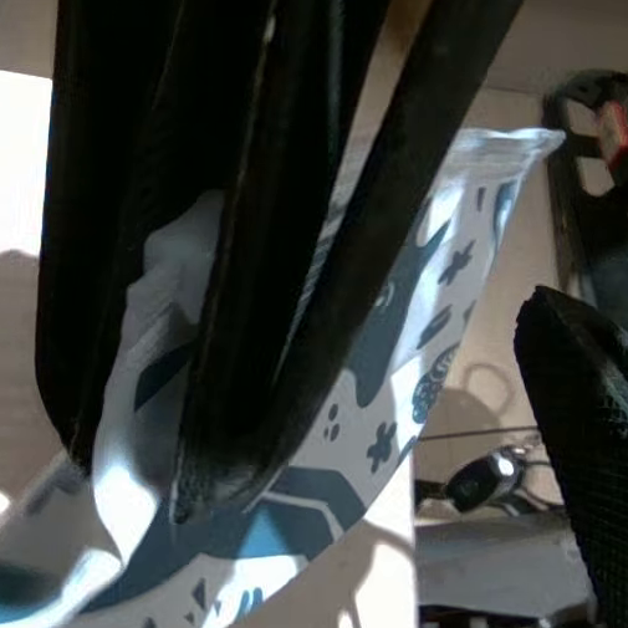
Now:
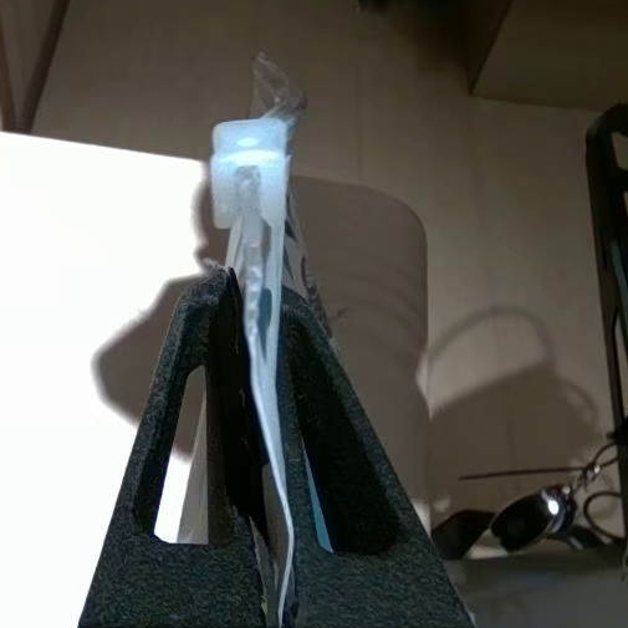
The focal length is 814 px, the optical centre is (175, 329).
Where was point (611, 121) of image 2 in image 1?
[565, 86]
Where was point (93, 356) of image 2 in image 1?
hidden
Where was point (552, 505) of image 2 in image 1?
[505, 466]
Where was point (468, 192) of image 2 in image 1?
hidden
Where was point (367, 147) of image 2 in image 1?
hidden
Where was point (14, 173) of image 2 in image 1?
out of view
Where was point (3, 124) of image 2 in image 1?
out of view
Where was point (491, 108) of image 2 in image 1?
hidden
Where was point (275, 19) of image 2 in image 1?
out of view
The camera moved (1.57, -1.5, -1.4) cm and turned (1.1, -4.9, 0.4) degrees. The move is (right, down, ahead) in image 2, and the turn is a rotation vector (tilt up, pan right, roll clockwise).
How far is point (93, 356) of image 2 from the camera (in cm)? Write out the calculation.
Match in image 1: hidden, so can't triangulate
Depth ≈ 29.0 cm
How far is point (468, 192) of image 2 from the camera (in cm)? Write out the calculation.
Match in image 1: hidden, so can't triangulate
Depth ≈ 135.8 cm
